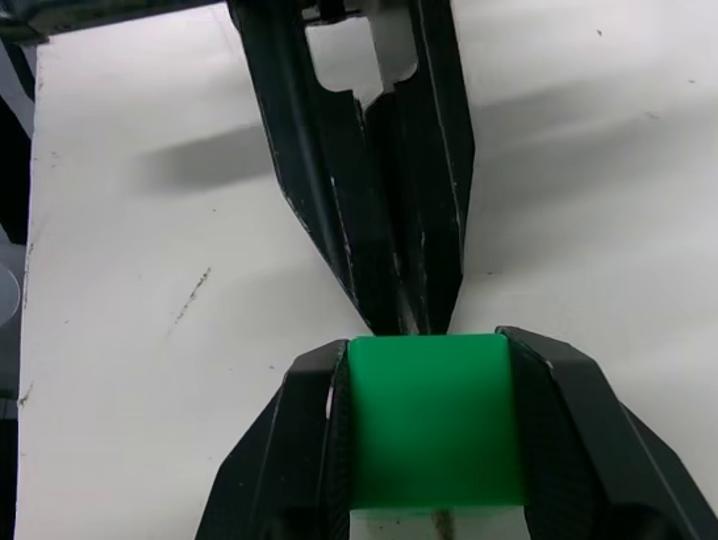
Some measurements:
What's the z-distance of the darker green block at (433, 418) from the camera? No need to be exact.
3in.

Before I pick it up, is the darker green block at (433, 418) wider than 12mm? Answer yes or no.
Yes.

